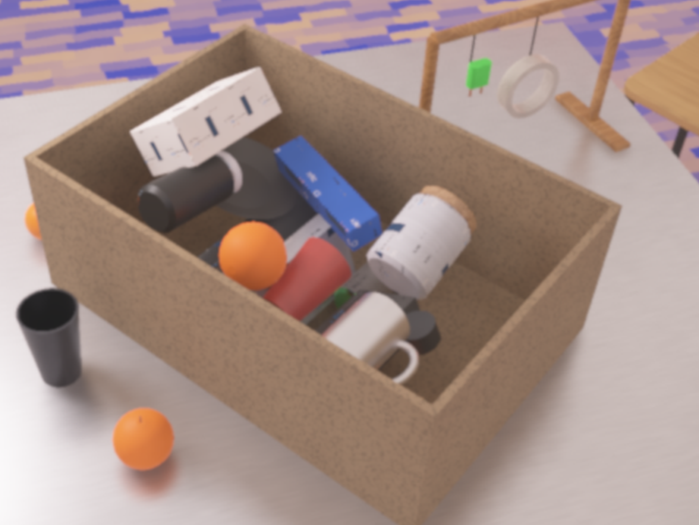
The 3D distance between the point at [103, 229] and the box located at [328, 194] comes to 29 cm.
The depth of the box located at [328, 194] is 132 cm.
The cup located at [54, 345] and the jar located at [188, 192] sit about 24 cm from each other.
